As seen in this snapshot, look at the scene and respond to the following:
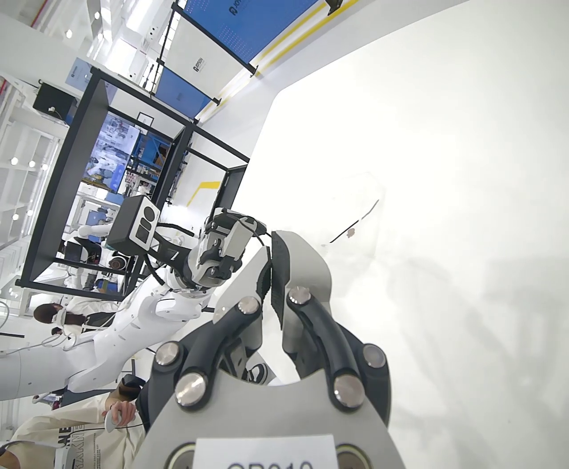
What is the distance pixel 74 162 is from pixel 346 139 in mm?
918

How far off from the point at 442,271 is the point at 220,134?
346.7 centimetres

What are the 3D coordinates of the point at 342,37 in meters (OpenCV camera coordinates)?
(0.503, -1.550, 1.557)

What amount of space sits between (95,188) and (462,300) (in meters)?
4.644

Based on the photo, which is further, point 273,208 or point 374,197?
point 273,208

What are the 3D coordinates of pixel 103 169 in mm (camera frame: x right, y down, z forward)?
(-2959, -1123, 3496)

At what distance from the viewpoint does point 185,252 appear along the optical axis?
30.5 centimetres

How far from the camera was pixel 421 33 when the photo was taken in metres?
0.308

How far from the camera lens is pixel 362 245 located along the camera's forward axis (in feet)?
0.930

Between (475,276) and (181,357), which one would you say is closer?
(181,357)

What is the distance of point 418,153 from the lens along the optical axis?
26.2 cm

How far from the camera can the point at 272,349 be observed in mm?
349

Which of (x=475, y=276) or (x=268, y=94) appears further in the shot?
(x=268, y=94)

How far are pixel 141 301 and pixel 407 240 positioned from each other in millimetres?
410

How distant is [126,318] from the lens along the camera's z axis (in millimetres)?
380

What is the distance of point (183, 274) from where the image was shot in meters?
0.299

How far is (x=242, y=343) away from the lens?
7.7cm
